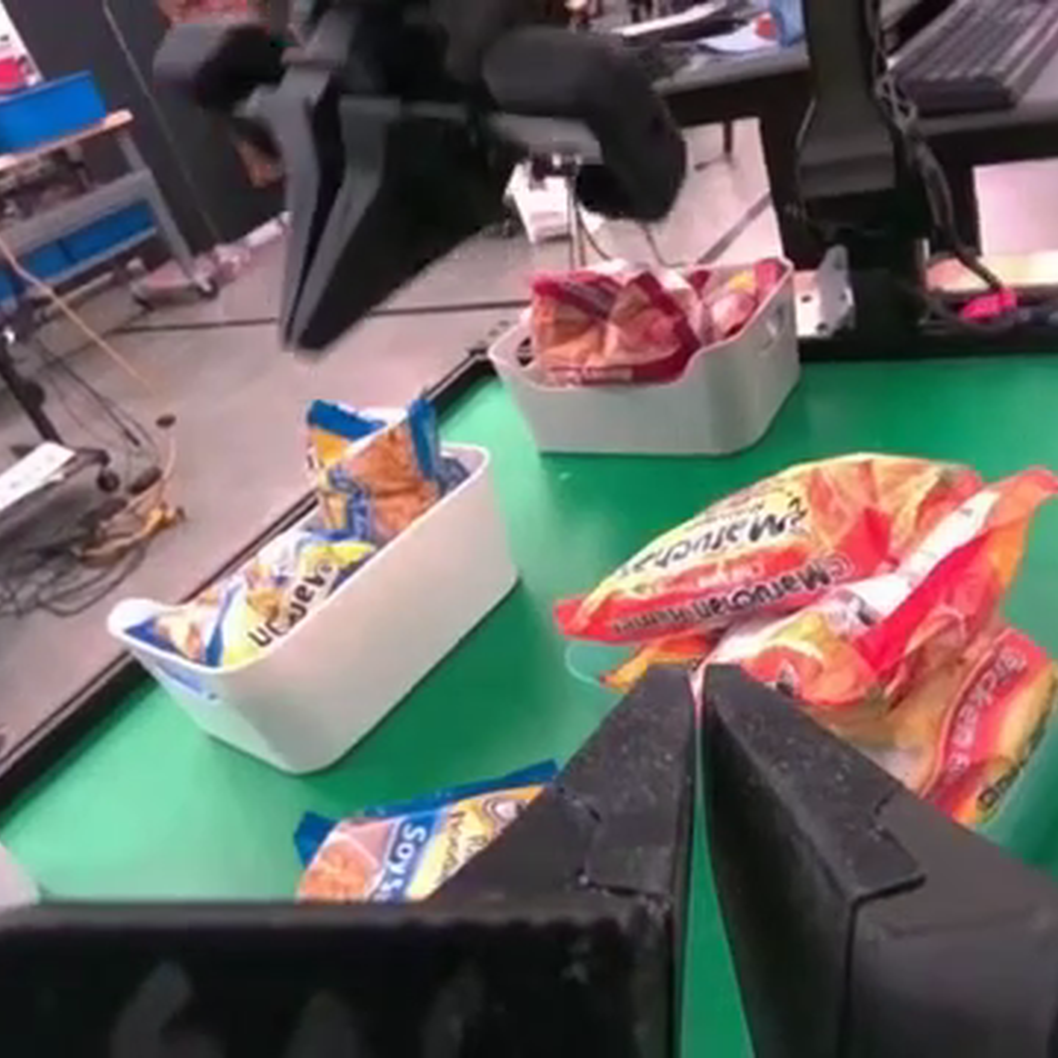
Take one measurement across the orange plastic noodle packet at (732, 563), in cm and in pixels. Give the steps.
True size: about 17.3 cm
Opposite edges: (565, 633), (961, 468)
Apparent size = sqrt((961 - 565)^2 + (633 - 468)^2) = 429 px
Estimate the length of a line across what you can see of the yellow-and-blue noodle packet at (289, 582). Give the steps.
True size: about 10.8 cm
Opposite edges: (175, 654), (354, 542)
Apparent size = sqrt((354 - 175)^2 + (654 - 542)^2) = 211 px
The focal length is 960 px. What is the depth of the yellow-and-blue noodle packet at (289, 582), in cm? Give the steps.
Depth = focal length * true size / apparent size = 960 * 10.8 / 211 = 49.1 cm
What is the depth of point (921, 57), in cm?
99.3
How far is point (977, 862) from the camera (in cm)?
6.2
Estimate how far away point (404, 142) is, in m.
0.27
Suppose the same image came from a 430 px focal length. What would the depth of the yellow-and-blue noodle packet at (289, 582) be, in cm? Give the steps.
Depth = focal length * true size / apparent size = 430 * 10.8 / 211 = 22.0 cm
